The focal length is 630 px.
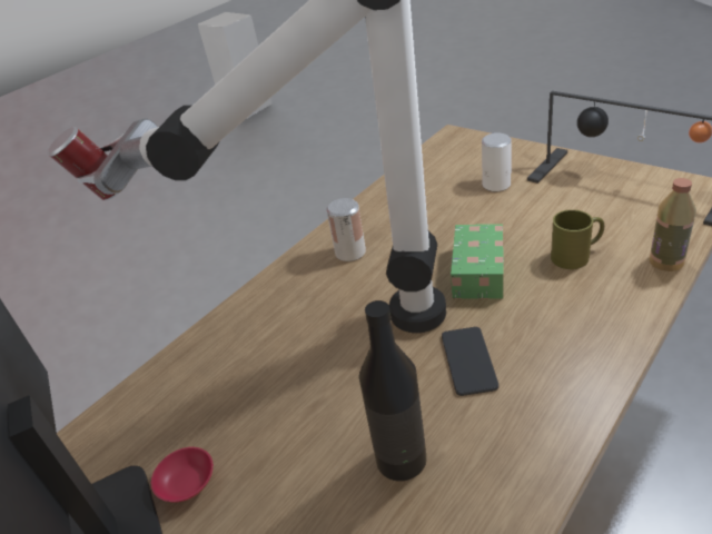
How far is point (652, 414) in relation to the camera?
174.0 centimetres

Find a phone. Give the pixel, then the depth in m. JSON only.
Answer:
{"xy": [470, 362], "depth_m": 1.055}

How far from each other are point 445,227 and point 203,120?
657mm

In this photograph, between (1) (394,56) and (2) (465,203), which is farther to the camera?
(2) (465,203)

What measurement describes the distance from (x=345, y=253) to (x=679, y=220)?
63.4cm

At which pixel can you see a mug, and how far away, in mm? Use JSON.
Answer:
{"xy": [573, 243], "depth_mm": 1176}

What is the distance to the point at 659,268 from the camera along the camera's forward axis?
1.179 metres

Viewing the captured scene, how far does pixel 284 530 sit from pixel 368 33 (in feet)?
2.254

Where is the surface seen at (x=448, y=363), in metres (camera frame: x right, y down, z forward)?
(0.157, 0.162, 1.061)

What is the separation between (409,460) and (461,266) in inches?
16.42

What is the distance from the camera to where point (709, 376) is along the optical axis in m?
1.812

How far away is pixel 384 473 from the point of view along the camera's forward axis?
2.988 feet

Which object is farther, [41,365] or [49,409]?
[41,365]

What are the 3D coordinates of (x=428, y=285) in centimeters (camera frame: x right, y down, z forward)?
(12.9, 3.2, 110.7)

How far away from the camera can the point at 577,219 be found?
1221 mm

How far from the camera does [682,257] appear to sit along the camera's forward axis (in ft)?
3.788

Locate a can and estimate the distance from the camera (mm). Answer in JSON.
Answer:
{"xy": [79, 157], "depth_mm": 1068}

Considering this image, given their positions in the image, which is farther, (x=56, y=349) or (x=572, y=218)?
(x=56, y=349)

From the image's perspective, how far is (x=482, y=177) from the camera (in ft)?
4.855

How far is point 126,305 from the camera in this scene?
97.46 inches

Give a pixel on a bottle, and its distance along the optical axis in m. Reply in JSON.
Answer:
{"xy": [392, 399], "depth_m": 0.798}
